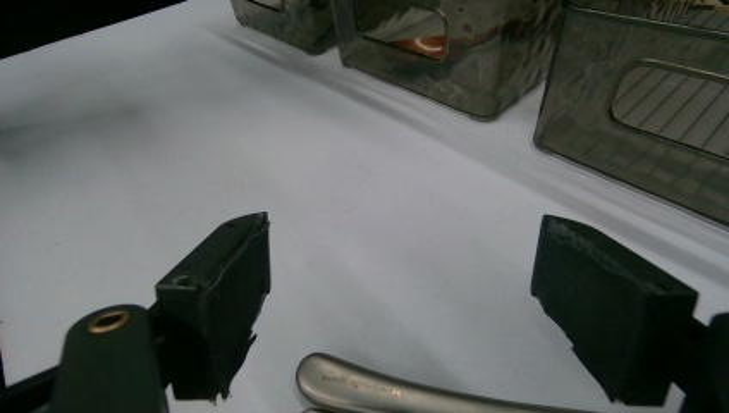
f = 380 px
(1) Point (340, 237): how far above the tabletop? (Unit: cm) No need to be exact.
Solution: Approx. 0 centimetres
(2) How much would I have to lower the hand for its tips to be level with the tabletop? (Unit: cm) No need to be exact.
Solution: Approx. 6 centimetres
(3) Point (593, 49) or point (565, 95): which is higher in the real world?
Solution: Point (593, 49)
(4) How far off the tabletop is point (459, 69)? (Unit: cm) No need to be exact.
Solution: Approx. 3 centimetres
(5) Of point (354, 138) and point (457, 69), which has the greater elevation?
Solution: Point (457, 69)
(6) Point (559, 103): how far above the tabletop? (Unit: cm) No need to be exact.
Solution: Approx. 3 centimetres
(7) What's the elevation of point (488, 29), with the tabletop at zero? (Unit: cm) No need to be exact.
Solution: Approx. 6 centimetres
